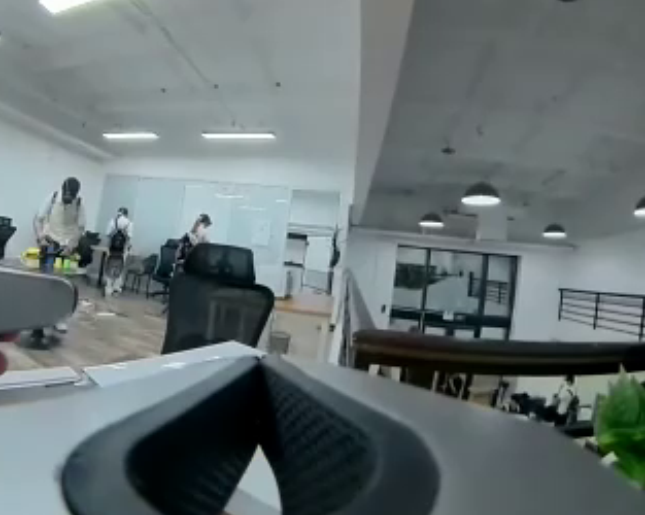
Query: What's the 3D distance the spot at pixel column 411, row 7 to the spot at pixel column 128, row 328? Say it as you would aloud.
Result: three hundred seventy-eight centimetres
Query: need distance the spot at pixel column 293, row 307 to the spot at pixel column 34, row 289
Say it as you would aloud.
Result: two hundred forty-nine centimetres
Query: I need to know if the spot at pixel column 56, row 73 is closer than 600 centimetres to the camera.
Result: yes
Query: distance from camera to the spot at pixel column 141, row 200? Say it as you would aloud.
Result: four hundred sixty-three centimetres
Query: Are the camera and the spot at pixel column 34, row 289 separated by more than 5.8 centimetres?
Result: yes
